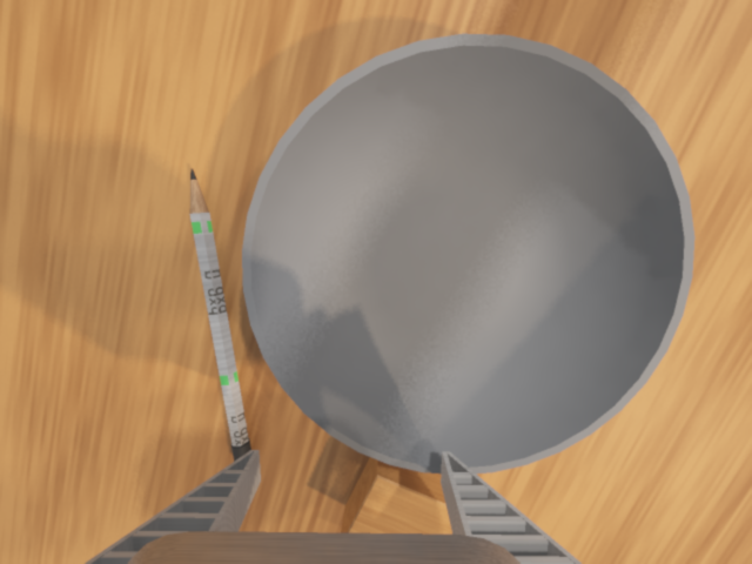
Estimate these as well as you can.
<question>Estimate the left/right move needed to align the gripper with the bowl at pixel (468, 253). [inches] Round it.</question>
<answer>right by 2 inches</answer>
<question>Say whether the pencil is less than 1.7 inches from the pincer tips.</question>
<answer>no</answer>
<question>Is the block positioned to the left or right of the gripper in this frame?</question>
<answer>right</answer>
<question>Of pixel (100, 200) and pixel (562, 391), which is nearer to your fingertips?</question>
<answer>pixel (562, 391)</answer>
<question>I'm trying to aim at pixel (725, 243) — tell me the sideways and up/down shift. [inches] Round it.</question>
<answer>right by 6 inches, up by 3 inches</answer>
